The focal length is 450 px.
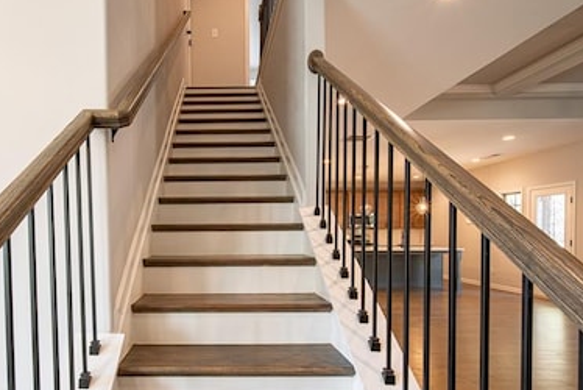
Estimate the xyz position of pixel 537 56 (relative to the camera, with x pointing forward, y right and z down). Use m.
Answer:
(5.19, 2.37, -1.33)

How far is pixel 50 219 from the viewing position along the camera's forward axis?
1.21 meters

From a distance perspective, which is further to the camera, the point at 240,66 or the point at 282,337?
the point at 240,66

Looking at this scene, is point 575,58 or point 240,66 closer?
point 575,58

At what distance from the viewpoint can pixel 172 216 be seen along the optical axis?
8.97ft

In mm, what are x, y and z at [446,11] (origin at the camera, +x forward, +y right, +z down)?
(3228, 935, -1133)

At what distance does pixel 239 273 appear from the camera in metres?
2.24

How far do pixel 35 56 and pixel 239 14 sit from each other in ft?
23.6

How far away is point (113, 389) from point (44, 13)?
1.41 metres

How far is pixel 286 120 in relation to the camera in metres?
3.61

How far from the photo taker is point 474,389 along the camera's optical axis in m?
3.40

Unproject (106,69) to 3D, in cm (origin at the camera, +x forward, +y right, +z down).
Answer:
(169, -72, -48)

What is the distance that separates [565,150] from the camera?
8.61 metres

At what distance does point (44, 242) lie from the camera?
1539 millimetres

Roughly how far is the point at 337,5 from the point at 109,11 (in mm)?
1699

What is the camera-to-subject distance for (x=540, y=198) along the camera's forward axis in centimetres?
910

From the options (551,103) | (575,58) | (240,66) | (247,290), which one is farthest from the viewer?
(240,66)

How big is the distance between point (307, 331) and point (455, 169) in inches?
40.9

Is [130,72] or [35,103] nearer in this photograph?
[35,103]

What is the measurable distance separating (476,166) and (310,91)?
858 centimetres

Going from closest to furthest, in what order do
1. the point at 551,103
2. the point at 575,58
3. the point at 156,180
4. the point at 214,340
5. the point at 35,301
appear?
1. the point at 35,301
2. the point at 214,340
3. the point at 156,180
4. the point at 575,58
5. the point at 551,103

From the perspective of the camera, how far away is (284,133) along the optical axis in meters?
3.66

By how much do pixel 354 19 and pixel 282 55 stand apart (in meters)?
0.79
